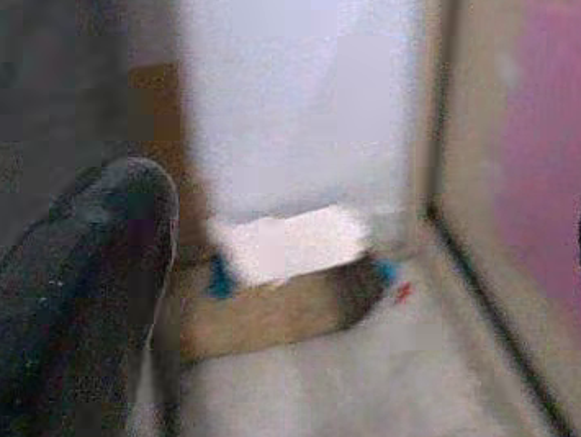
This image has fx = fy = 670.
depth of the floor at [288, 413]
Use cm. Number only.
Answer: 97.4
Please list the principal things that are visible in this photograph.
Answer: The view contains a dark rounded object, a tall pale panel, a bright white item, a tan object with a dark end, small blue and red details, a pale surface and a partly pink area.
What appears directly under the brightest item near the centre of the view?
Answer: A tan object with a dark end
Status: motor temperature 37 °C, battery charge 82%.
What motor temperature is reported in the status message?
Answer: The reported motor temperature is 37 °C.
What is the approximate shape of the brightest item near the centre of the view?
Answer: Roughly rectangular, with uneven edges
